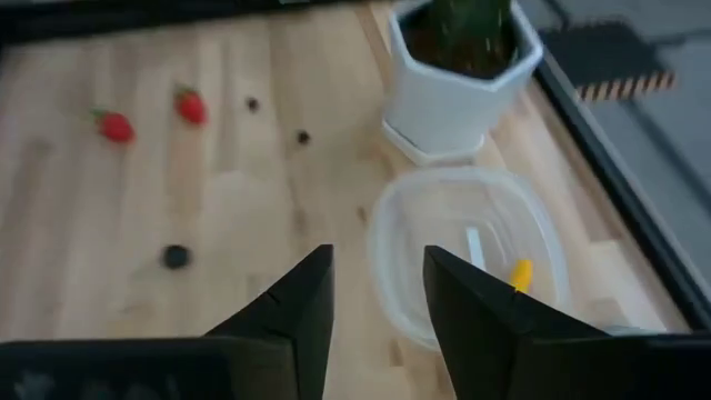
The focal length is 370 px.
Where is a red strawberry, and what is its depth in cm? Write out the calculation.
Pixel: (191, 110)
Endpoints: (177, 92), (205, 120)
Apparent size = √((205 − 177)² + (120 − 92)²) = 40 px
Actual size ≈ 4.6 cm
Distance from the camera = focal length × actual size ÷ apparent size = 370 × 4.6 ÷ 40 = 42.5 cm
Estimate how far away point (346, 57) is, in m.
0.515
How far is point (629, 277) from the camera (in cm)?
36.4
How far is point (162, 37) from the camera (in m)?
0.533
